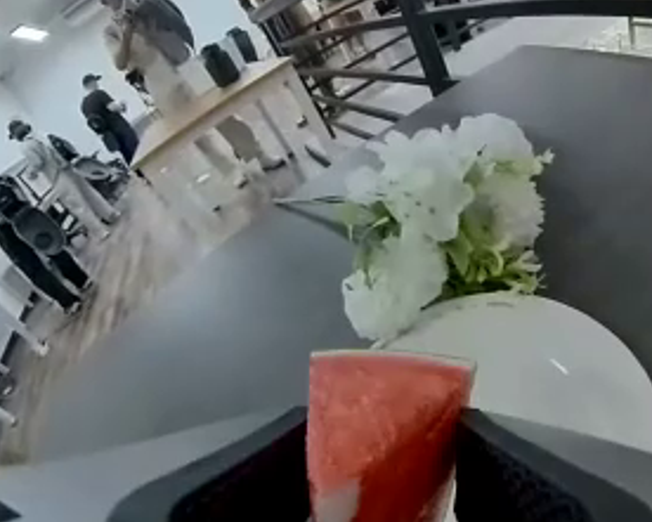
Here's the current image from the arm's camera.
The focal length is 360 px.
* **direct distance the plate seen at (575, 367)–point (102, 284):** 3418 millimetres
* **camera range to the plate seen at (575, 367):** 135 millimetres
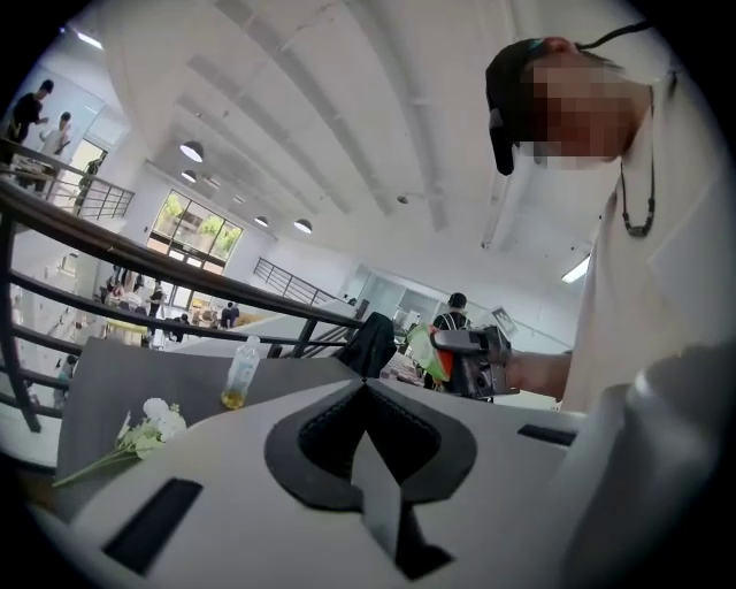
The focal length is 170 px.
* **direct distance point (480, 303)–the slice seen at (428, 352):** 3803 millimetres
* **camera range to the slice seen at (428, 352):** 233 millimetres
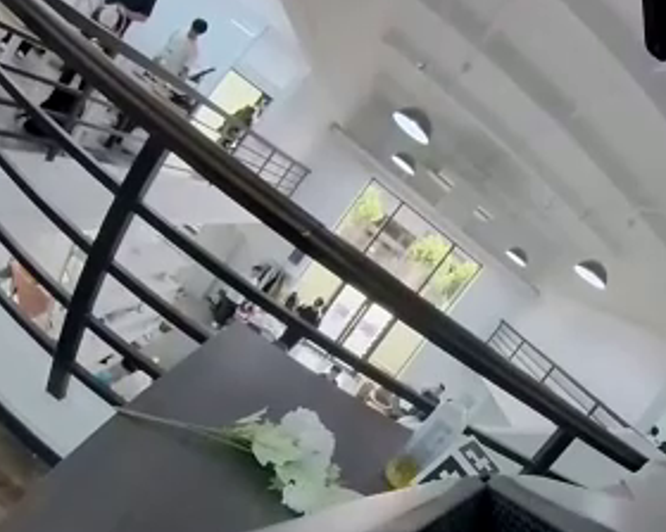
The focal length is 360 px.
* **direct distance point (569, 22)–point (586, 195):** 3022 millimetres
* **camera range to point (586, 195):** 4613 millimetres
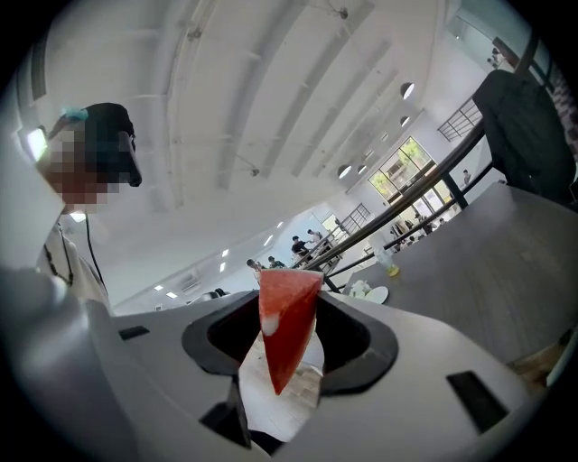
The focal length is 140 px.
* **direct distance point (290, 338)–point (262, 131):** 3667 millimetres
* **camera range to point (214, 107):** 1666 millimetres
